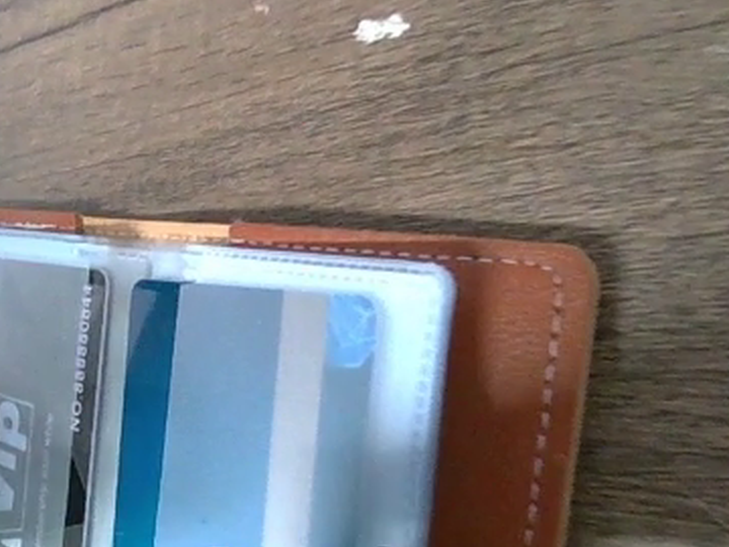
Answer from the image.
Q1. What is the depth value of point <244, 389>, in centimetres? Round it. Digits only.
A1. 12

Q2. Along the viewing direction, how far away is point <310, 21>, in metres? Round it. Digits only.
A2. 0.13

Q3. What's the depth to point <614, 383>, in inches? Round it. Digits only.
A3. 4

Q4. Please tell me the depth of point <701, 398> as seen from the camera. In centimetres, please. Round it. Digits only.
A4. 9

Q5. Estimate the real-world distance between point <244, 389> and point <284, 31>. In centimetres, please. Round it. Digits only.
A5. 6

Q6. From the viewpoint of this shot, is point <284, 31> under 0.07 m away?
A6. No

